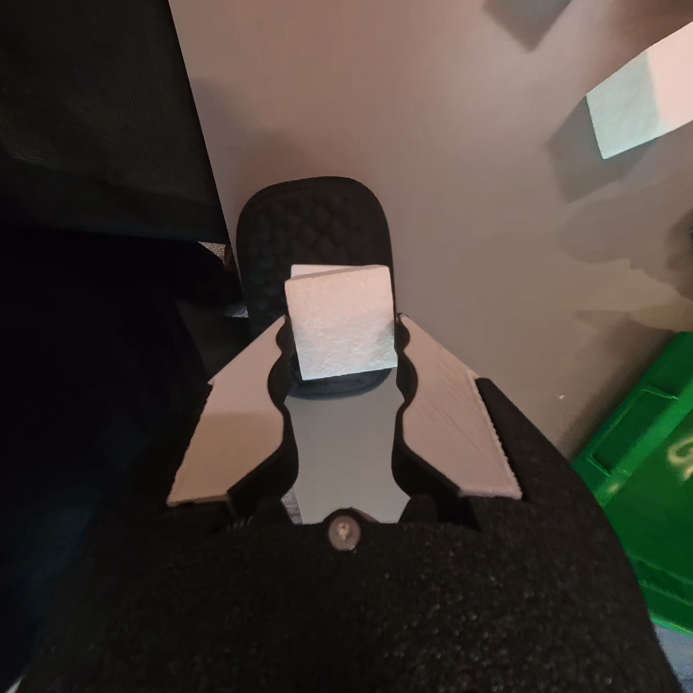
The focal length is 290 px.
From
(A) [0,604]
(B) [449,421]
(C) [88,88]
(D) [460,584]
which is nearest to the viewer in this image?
(D) [460,584]

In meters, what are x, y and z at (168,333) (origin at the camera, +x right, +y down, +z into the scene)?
(-0.143, -0.010, 0.234)

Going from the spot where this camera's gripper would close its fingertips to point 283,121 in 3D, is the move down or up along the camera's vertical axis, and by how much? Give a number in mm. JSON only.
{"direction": "up", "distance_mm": 161}

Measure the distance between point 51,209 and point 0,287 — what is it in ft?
0.15

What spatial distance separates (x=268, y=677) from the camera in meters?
0.04

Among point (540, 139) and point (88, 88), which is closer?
point (88, 88)

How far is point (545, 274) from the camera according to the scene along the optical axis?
24.9 cm

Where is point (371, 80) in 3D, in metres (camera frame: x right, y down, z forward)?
(0.019, -0.198, 0.217)

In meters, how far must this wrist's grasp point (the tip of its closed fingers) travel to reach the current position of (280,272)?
0.11

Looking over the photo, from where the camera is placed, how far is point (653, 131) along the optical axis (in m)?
0.18

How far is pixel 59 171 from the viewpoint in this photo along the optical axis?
0.504 ft

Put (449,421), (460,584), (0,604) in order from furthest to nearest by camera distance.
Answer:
(0,604)
(449,421)
(460,584)

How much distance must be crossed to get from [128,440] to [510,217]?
32.5 centimetres

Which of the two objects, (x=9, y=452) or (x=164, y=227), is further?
(x=164, y=227)

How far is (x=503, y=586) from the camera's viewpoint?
1.78 inches

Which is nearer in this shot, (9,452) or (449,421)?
(449,421)

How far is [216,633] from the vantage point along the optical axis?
40 mm

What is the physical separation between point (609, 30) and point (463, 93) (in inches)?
4.02

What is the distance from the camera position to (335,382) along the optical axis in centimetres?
26.2

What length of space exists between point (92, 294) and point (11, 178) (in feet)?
0.23

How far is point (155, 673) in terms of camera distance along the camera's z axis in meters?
0.04

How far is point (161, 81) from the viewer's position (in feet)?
0.70

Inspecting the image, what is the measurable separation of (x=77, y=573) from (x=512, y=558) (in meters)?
0.07

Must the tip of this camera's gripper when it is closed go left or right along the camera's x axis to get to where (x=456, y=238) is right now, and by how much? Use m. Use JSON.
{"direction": "right", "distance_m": 0.092}

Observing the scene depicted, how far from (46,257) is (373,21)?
0.879 feet

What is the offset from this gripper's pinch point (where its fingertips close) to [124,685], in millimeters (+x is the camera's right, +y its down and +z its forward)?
(-27, 57, -116)

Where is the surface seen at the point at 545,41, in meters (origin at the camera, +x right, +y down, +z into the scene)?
(0.141, -0.216, 0.206)
